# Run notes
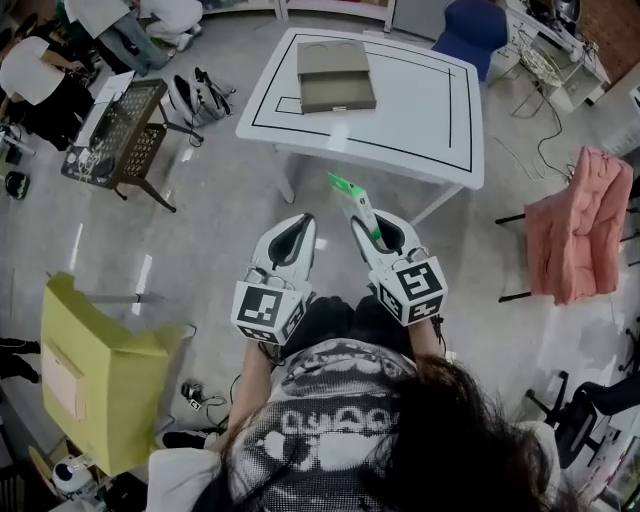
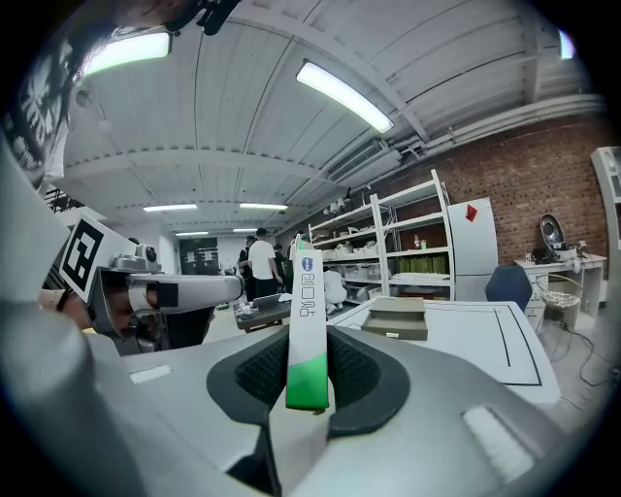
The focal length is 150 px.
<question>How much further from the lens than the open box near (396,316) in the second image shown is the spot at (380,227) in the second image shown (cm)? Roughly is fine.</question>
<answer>about 161 centimetres</answer>
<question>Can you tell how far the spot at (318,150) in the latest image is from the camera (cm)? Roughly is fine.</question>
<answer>about 222 centimetres</answer>
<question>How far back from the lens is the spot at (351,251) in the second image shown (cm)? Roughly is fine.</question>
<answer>about 287 centimetres</answer>
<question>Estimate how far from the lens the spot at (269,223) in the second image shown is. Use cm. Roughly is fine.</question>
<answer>about 555 centimetres</answer>
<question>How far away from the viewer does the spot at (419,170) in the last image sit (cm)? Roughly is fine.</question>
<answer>about 200 centimetres</answer>
